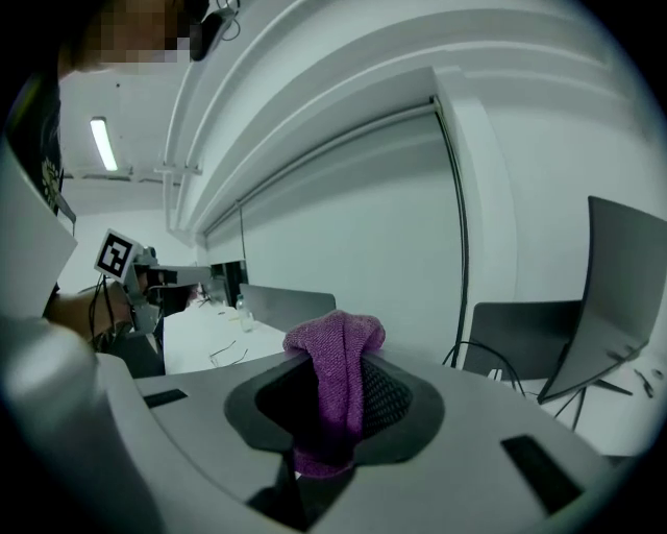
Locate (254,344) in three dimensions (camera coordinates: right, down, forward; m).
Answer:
(-0.407, 0.379, 0.673)

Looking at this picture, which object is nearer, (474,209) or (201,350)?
(474,209)

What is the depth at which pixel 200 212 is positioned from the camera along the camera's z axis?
1.779 metres

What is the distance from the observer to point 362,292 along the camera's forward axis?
79.5cm

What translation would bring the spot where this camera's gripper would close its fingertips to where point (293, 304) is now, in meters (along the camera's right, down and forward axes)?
(-0.195, 0.113, 0.580)

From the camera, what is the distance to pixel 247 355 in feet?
1.930

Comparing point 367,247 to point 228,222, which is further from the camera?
point 228,222

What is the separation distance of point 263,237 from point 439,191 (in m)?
1.249

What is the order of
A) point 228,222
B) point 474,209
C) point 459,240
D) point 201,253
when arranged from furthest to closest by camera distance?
1. point 201,253
2. point 228,222
3. point 459,240
4. point 474,209

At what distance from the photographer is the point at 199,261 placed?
2261 millimetres

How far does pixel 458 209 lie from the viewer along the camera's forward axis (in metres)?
0.501

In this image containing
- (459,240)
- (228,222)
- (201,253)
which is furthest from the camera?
(201,253)

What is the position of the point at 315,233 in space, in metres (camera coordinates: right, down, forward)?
(-0.134, -0.203, 0.910)

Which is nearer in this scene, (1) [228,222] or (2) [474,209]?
(2) [474,209]

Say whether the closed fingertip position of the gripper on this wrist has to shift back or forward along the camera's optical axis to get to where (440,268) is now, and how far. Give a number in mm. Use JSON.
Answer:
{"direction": "forward", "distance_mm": 467}

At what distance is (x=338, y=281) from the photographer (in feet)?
2.845

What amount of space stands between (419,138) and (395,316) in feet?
2.693

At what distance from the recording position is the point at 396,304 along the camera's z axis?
701 mm

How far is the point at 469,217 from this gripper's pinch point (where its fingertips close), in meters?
0.599

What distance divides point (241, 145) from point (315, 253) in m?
0.968

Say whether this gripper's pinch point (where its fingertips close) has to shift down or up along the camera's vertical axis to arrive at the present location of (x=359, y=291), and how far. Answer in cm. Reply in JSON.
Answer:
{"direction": "down", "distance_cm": 7.2}

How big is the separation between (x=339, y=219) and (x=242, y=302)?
695 millimetres

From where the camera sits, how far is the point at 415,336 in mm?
665

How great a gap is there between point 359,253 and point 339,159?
527 millimetres

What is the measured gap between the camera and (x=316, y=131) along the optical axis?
0.669m

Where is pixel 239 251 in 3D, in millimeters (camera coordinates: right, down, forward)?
(-1069, -168, 1536)

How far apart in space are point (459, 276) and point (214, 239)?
9.447 ft
